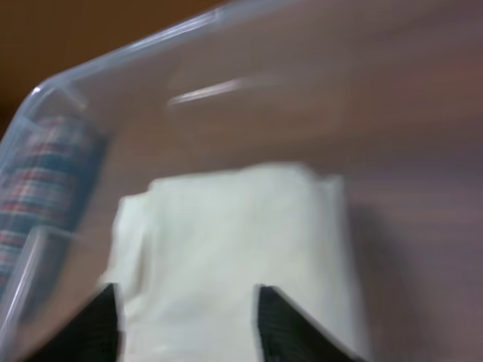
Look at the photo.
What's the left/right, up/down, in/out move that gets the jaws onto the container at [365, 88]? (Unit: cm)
right 12.9 / up 3.1 / forward 18.4
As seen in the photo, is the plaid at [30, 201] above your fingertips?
yes
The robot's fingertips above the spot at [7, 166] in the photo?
no
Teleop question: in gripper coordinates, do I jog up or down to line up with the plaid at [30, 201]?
down
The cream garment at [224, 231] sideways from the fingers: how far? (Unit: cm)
right 1.4
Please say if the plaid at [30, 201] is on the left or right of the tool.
left
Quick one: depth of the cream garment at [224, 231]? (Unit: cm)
16.7
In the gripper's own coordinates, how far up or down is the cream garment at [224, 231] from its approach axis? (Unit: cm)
down 2.3
